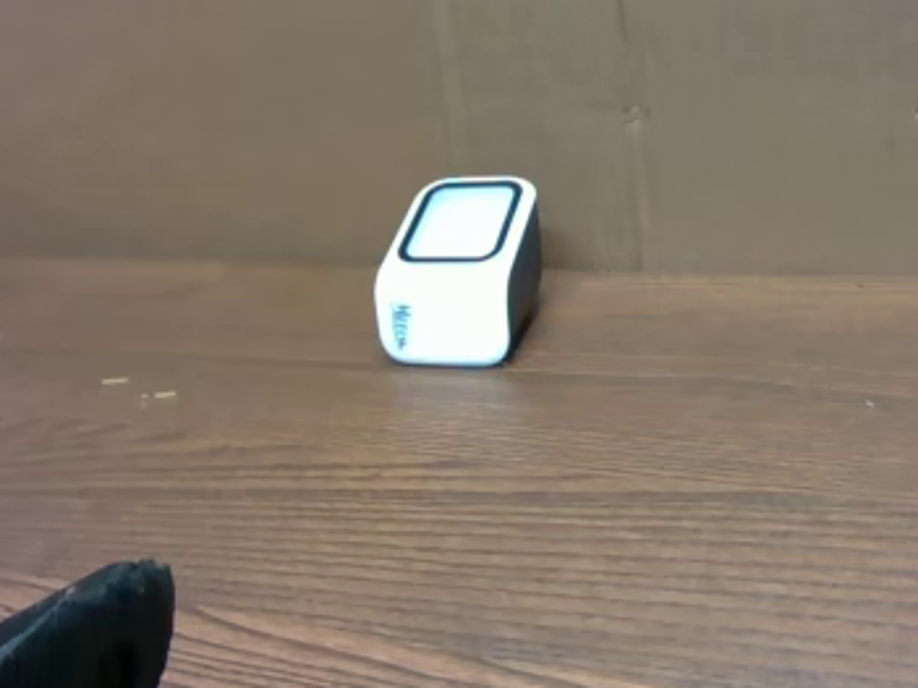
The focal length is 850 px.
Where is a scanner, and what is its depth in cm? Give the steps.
Position in the image: (459, 270)
Edges: (377, 272), (540, 272)
Size in the image = 540 - 377 = 163 px
Real size ≈ 10.8 cm
Distance from the camera = focal length * real size / size in the image = 850 * 10.8 / 163 = 56.3 cm
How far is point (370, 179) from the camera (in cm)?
71.2
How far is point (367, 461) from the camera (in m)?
0.459
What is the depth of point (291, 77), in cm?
69.4
